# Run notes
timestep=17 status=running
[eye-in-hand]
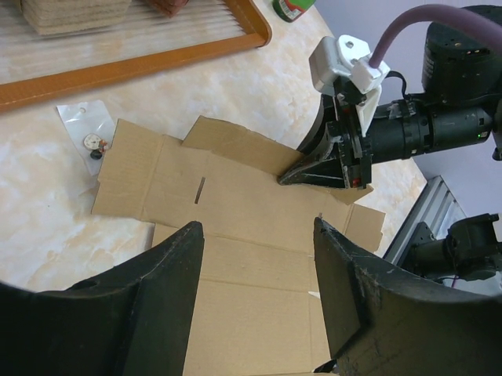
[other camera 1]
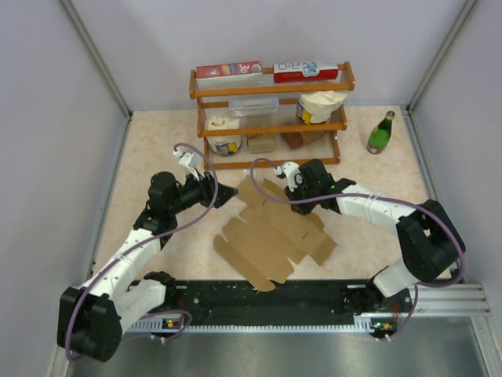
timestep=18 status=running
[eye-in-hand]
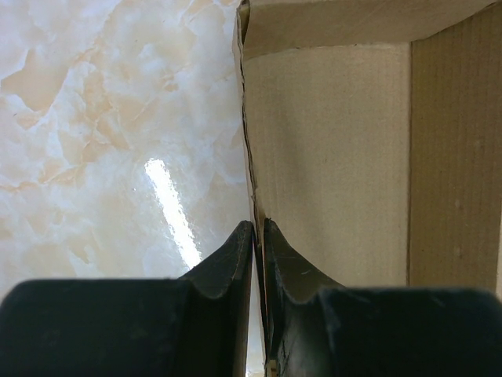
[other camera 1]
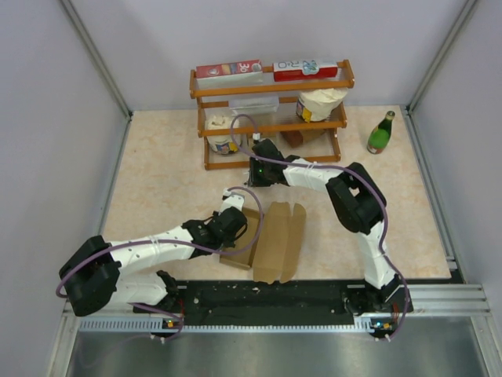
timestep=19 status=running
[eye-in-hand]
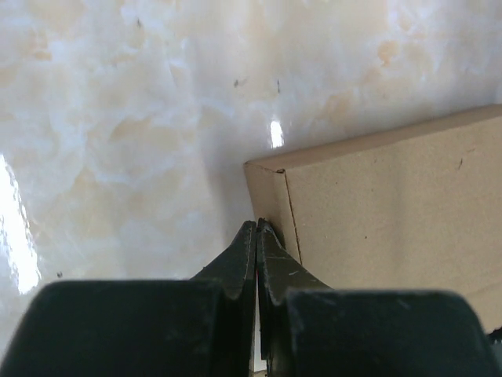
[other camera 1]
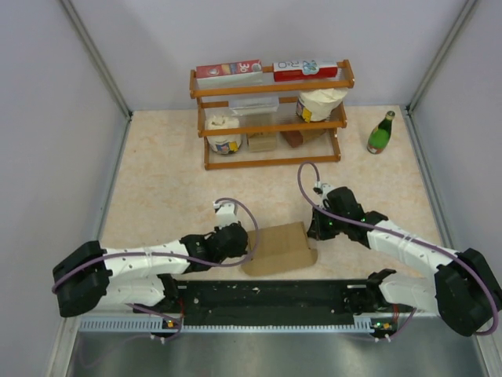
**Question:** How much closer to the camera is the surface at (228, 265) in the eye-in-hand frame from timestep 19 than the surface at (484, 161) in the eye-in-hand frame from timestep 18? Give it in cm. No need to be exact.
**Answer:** 3cm

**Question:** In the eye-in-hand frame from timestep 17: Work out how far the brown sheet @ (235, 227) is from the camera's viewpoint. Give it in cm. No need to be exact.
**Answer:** 36cm

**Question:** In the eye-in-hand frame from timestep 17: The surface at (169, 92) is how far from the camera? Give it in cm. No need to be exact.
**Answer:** 38cm

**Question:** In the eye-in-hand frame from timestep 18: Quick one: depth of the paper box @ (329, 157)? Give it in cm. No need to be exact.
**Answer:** 16cm

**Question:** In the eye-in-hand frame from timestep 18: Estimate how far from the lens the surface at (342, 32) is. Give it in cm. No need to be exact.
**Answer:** 13cm

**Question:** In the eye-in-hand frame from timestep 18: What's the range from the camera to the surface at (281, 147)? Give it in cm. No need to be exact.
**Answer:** 16cm

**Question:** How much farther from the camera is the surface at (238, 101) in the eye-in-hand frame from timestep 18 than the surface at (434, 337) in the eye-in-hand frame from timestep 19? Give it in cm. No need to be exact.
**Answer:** 13cm

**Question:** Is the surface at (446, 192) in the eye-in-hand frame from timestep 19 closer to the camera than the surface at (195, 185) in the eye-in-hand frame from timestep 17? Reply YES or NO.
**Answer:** YES

